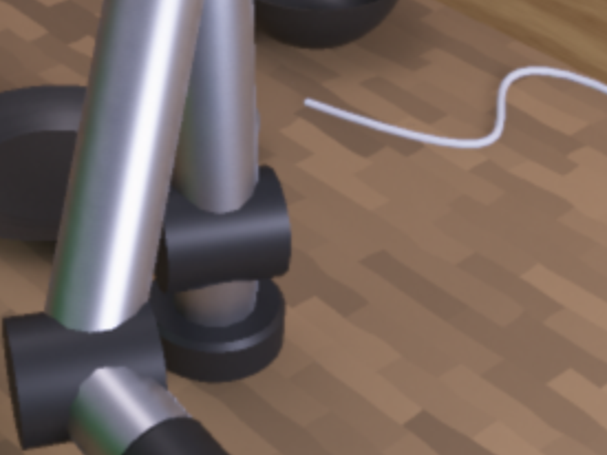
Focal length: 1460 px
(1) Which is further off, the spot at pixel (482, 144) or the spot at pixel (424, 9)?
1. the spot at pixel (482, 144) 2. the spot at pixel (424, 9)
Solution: 2
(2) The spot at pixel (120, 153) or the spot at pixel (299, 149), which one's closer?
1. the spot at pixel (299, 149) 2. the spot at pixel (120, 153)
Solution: 2
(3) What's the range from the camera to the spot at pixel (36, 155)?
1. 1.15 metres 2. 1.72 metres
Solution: 1
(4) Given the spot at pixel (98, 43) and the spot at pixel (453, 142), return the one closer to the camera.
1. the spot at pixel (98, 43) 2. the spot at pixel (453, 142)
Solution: 1
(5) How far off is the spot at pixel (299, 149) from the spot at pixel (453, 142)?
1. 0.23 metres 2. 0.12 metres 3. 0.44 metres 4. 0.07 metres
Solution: 2
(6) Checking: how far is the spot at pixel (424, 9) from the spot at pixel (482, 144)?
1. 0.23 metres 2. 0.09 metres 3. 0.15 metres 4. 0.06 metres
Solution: 1
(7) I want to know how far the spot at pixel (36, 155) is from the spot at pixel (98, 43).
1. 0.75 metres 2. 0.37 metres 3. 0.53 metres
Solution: 2
